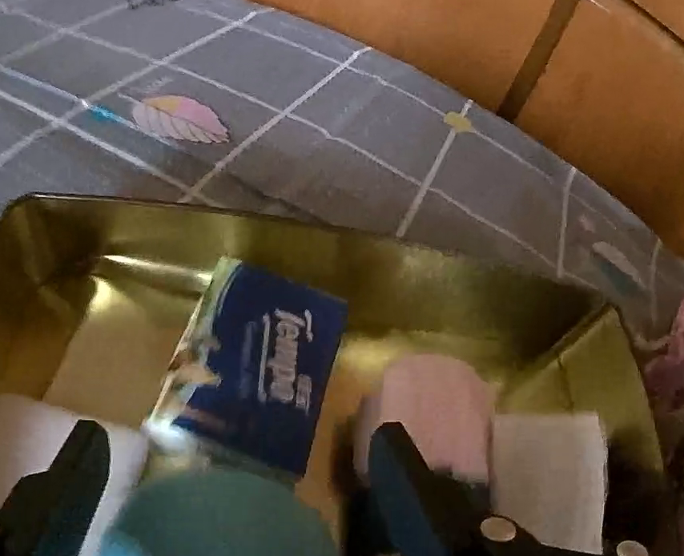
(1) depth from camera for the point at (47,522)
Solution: Somewhere near 65 mm.
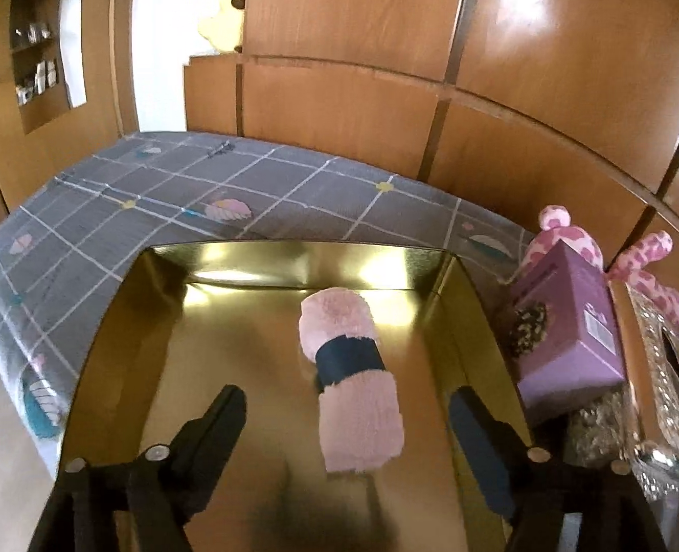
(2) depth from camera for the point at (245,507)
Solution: Somewhere near 150 mm.
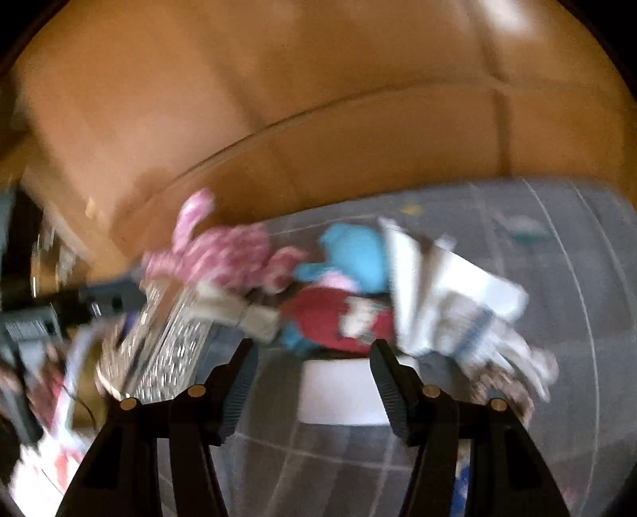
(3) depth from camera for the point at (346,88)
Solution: Somewhere near 278 mm.
